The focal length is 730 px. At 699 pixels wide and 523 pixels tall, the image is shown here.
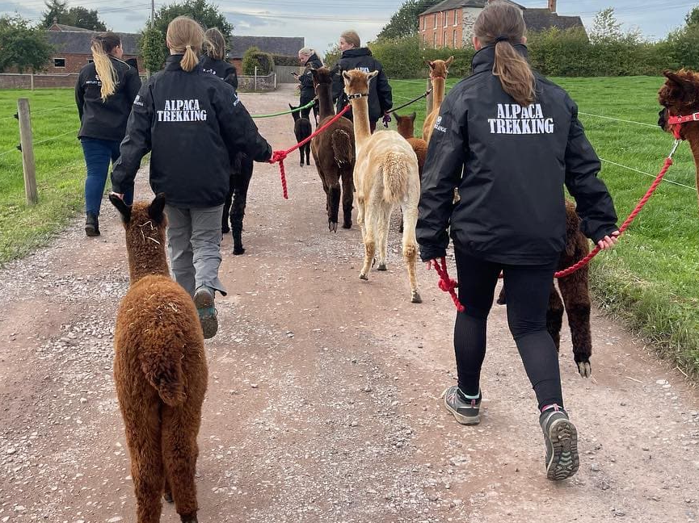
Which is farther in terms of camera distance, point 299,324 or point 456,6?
point 456,6

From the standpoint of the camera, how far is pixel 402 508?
3539 mm

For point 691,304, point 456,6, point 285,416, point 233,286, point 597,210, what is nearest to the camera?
point 597,210

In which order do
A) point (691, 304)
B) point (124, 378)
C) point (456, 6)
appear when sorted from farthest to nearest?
point (456, 6) > point (691, 304) > point (124, 378)

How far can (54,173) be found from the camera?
12.8 metres

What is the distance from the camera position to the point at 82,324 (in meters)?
5.88

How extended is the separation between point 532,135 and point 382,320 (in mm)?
2757

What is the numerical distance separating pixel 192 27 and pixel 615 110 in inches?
628

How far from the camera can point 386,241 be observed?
294 inches

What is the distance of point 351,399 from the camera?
182 inches

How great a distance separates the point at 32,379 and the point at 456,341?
9.25ft

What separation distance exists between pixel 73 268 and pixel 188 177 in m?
2.84

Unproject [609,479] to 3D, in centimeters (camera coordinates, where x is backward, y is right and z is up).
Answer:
(-375, 131, -109)

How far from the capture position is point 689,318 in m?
5.37

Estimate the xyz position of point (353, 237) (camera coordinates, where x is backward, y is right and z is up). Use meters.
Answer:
(-8.58, 0.05, 0.29)

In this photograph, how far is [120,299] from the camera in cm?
646

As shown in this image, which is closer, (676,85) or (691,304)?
(676,85)

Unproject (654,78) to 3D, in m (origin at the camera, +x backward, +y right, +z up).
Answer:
(-31.18, 13.23, 7.95)

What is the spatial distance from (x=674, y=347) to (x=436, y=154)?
2.55m

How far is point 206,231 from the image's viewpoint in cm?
533

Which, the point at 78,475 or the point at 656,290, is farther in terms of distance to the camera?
the point at 656,290

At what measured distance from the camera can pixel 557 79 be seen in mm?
33678

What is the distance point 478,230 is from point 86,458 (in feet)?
7.88
